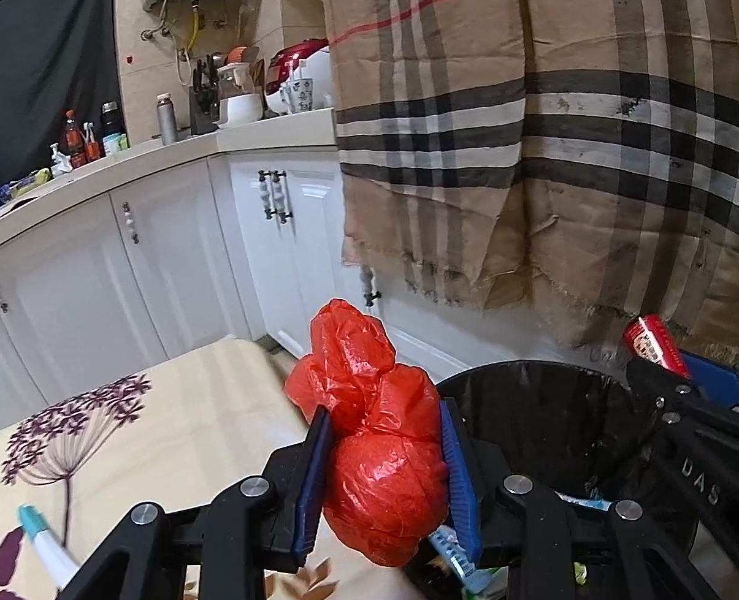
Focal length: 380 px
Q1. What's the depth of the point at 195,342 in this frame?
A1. ~110.4 cm

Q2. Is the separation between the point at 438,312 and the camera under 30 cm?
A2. no

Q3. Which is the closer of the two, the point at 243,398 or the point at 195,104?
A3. the point at 243,398

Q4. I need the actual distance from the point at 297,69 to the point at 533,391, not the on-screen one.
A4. ~94.0 cm

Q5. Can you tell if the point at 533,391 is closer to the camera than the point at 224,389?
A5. no

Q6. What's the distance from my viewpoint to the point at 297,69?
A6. ~85.2 cm

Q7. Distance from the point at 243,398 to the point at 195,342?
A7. ~98.6 cm

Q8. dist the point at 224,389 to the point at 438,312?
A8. ~38.4 cm

